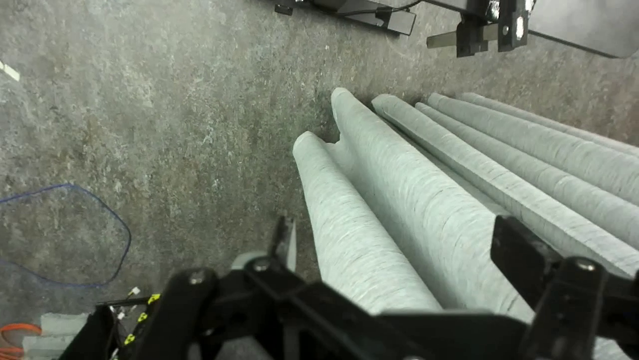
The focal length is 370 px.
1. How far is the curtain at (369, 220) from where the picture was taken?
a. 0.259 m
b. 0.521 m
b.
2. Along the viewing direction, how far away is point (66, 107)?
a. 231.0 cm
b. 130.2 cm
b.
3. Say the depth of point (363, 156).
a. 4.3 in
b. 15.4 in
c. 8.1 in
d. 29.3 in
d.
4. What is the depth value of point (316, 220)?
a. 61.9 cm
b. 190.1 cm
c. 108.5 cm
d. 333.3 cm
a.
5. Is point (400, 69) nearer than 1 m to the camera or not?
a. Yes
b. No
b.
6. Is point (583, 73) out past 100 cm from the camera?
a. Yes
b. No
a.
